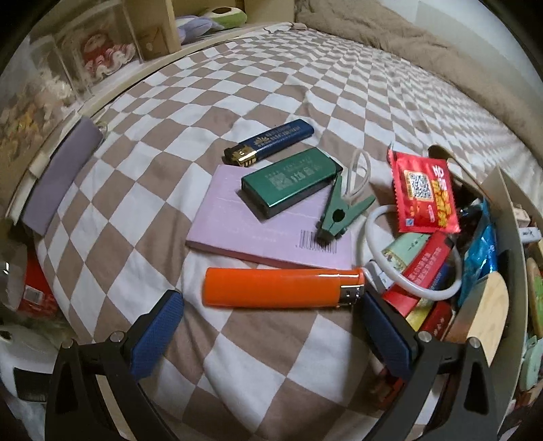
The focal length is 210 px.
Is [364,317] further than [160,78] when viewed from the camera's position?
No

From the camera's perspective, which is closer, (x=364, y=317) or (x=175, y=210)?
(x=364, y=317)

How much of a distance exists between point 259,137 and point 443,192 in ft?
0.515

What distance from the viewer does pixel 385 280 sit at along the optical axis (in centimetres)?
10.1

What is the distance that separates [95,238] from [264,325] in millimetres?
135

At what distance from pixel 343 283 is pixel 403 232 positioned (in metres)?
0.068

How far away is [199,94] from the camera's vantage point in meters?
0.204

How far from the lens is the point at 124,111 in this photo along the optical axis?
0.652ft

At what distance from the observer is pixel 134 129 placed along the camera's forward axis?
0.565 ft

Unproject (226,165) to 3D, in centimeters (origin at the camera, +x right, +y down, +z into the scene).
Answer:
(-3.0, -4.7, 13.8)

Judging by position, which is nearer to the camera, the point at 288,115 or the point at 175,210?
the point at 175,210

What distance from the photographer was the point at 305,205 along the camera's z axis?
125 millimetres

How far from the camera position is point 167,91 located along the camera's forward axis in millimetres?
216

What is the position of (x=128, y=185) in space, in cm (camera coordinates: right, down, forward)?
(-11.3, -3.8, 13.6)

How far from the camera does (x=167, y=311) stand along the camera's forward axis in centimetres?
8.5

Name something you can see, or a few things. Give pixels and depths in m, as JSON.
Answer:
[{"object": "orange lighter", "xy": [281, 288], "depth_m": 0.096}]

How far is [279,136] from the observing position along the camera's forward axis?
0.154m

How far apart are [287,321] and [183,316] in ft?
0.174
